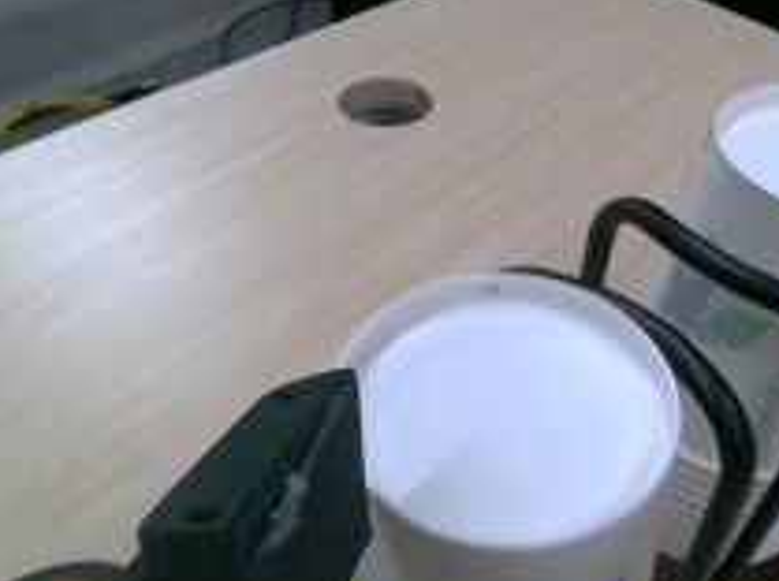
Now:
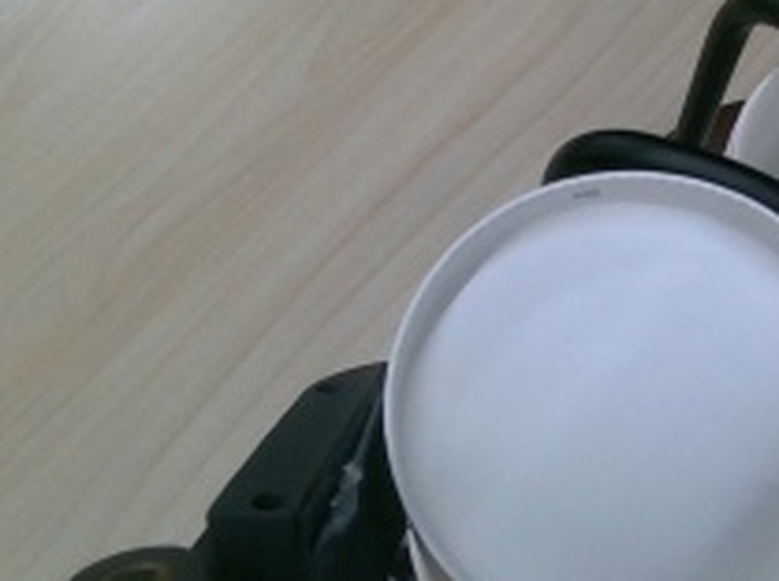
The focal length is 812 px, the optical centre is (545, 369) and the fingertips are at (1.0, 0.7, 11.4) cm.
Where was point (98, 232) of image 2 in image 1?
[86, 419]
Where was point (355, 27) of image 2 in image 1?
[336, 288]
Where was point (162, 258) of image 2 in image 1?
[138, 442]
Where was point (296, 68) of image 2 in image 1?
[283, 312]
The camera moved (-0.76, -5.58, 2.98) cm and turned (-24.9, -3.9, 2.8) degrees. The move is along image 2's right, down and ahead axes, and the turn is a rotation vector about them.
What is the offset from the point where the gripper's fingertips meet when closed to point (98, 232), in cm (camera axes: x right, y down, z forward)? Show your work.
Match in image 1: (86, 419)
Lens distortion: small
Corrected for the turn = (86, 419) rotated by (24.9, 3.9, -2.8) degrees = (125, 79)
Parallax in y = 79 - 232 = -153 px
Pixels from centre = 79 - 369 = -290 px
Depth = (focal length × move down - pixels from centre × move ahead) / parallax = (812 × (-5.58) - (-290) × 2.98) / (-153) = (-4530.96 - (-864.2)) / (-153) = -3666.76 / (-153) = 24.0 cm
Right of the camera = (x - centre x) × depth / focal length = (98 - 545) × 24.0 / 812 = -13.2 cm
Down from the camera = (y - centre y) × depth / focal length = (232 - 369) × 24.0 / 812 = -4.0 cm
From the fingertips = (right, down, depth) - fingertips = (-13.2, -4.0, 24.0) - (1.0, 0.7, 11.4) = (-14.2, -4.7, 12.6) cm
If I closed now, would that point be between the fingertips? no
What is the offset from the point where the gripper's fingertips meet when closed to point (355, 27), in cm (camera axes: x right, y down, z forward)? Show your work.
Match in image 1: (336, 288)
Lens distortion: small
Corrected for the turn = (336, 288) rotated by (24.9, 3.9, -2.8) degrees = (354, -95)
Parallax in y = -95 - 27 = -122 px
Pixels from centre = -95 - 369 = -464 px
Depth = (focal length × move down - pixels from centre × move ahead) / parallax = (812 × (-5.58) - (-464) × 2.98) / (-122) = (-4530.96 - (-1382.72)) / (-122) = -3148.24 / (-122) = 25.8 cm
Right of the camera = (x - centre x) × depth / focal length = (355 - 545) × 25.8 / 812 = -6.0 cm
Down from the camera = (y - centre y) × depth / focal length = (27 - 369) × 25.8 / 812 = -10.9 cm
From the fingertips = (right, down, depth) - fingertips = (-6.0, -10.9, 25.8) - (1.0, 0.7, 11.4) = (-7.0, -11.6, 14.4) cm
If I closed now, would that point be between the fingertips? no
